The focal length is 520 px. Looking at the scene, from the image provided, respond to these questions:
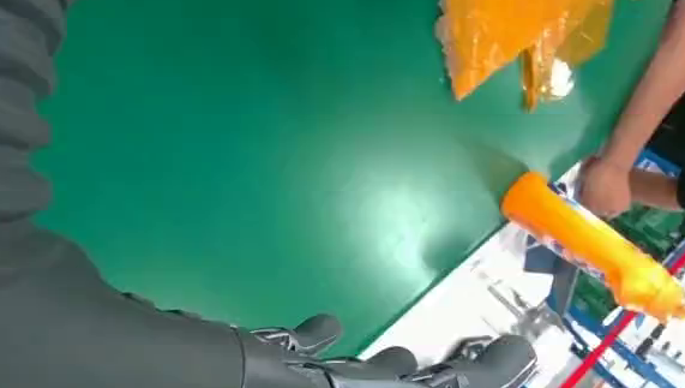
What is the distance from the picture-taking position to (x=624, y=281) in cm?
54.7

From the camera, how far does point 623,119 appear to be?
0.76 m

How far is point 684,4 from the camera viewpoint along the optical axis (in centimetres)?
68.3

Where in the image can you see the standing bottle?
(590, 243)

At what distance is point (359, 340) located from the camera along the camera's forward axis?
663 millimetres

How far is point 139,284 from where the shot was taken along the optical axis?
0.40 m
